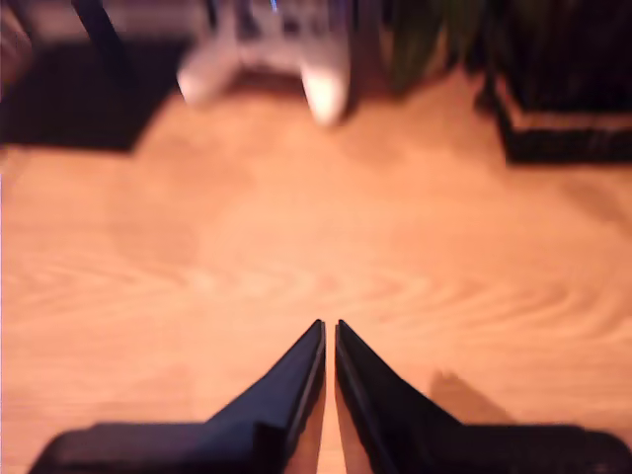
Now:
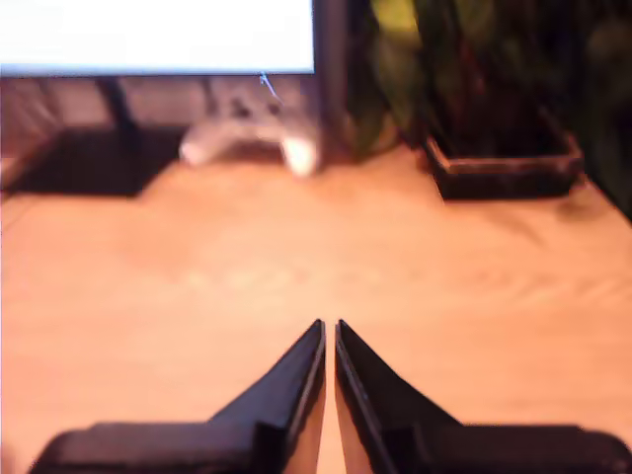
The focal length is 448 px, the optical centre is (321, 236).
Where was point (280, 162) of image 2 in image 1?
[301, 96]
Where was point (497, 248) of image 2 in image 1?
[578, 243]
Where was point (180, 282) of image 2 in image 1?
[183, 285]
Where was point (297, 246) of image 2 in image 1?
[323, 233]
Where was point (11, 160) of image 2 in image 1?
out of view
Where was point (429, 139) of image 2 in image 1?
[496, 77]
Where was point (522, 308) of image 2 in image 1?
[610, 343]
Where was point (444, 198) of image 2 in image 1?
[511, 159]
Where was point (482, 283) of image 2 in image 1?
[558, 301]
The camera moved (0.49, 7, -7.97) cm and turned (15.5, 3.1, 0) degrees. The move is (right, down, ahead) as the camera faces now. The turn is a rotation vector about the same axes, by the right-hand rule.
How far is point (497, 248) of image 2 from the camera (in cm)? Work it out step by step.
In image 1: (578, 243)
Lens distortion: small
Without the rotation = (578, 243) rotated by (-15.5, -3.1, 0) degrees = (556, 366)
Shift in y = 366 - 248 = 118 px
Pixels from centre = 366 - 236 = 130 px
Depth = (focal length · move down - pixels from centre · move ahead) / shift = (448 · 7 - 130 · (-7.97)) / 118 = (3136 - (-1036.1)) / 118 = 4172.1 / 118 = 35.4 cm
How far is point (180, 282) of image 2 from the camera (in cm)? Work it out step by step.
In image 1: (183, 285)
Lens distortion: small
Without the rotation = (183, 285) rotated by (-15.5, -3.1, 0) degrees = (145, 417)
Shift in y = 417 - 282 = 135 px
Pixels from centre = 417 - 236 = 181 px
Depth = (focal length · move down - pixels from centre · move ahead) / shift = (448 · 7 - 181 · (-7.97)) / 135 = (3136 - (-1442.57)) / 135 = 4578.57 / 135 = 33.9 cm
